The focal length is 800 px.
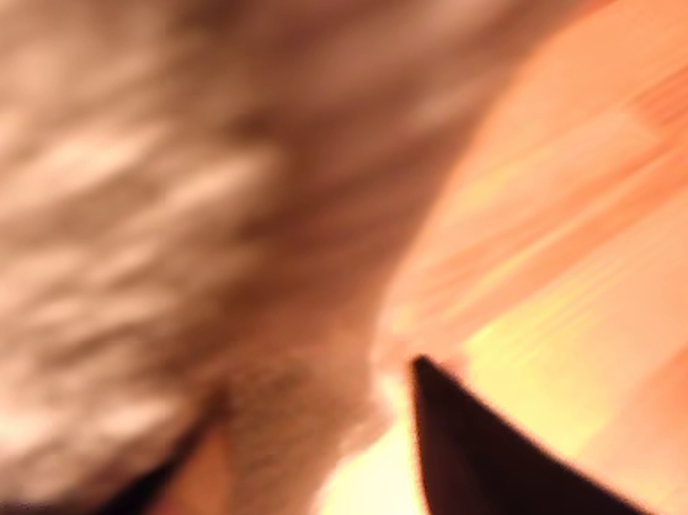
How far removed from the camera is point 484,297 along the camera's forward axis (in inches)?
12.36

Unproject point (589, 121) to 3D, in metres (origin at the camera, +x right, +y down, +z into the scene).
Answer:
(0.108, -0.060, 0.360)

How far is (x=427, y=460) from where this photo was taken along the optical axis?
0.121 m

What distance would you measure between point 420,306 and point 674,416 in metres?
0.096

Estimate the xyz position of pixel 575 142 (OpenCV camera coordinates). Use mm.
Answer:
(100, -50, 354)

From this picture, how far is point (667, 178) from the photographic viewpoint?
0.348 m

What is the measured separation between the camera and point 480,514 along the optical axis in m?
0.098

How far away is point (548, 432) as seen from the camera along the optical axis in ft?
0.951

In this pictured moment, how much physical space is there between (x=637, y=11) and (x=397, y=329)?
21.2 cm

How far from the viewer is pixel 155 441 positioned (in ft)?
0.300

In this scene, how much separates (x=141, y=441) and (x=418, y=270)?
23.4 cm

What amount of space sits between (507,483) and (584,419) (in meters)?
0.214

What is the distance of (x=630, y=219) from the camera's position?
336mm

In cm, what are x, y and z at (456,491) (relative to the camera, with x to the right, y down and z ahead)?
(1.4, 3.0, 10.7)

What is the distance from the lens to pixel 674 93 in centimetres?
37.1

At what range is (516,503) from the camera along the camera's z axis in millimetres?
88

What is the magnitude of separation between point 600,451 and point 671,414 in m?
0.031
